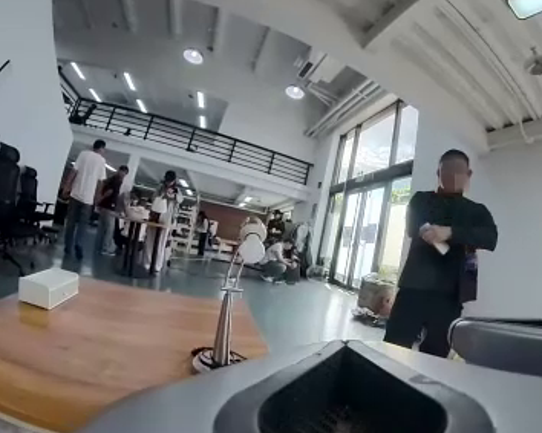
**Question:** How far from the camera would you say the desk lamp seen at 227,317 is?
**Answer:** around 63.7 cm

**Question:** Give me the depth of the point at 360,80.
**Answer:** around 509.7 cm

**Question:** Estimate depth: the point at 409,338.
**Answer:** around 97.2 cm

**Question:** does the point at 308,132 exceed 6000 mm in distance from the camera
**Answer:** yes

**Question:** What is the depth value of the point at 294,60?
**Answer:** around 580.9 cm

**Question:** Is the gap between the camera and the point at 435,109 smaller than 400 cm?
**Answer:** yes

